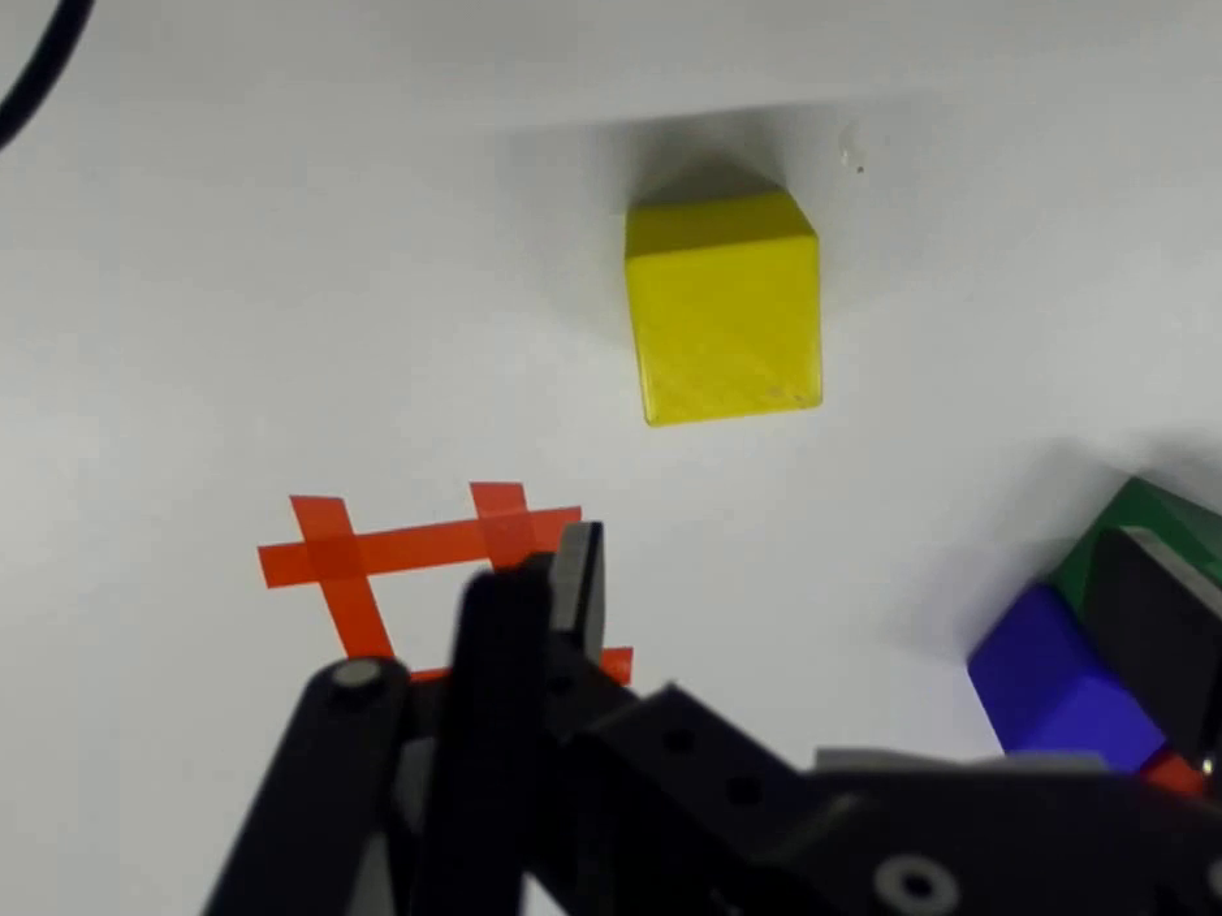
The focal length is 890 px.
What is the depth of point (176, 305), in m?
0.281
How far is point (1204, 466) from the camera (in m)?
0.321
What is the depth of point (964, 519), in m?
0.328
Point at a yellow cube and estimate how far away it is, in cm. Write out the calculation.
Position in the image: (728, 327)
Edge pixels: (633, 318), (819, 296)
Span in the image = √((819 − 633)² + (318 − 296)²) = 187 px
Physical span ≈ 4.9 cm
Distance = focal length × physical span ÷ span in the image = 890 × 4.9 ÷ 187 = 23.3 cm
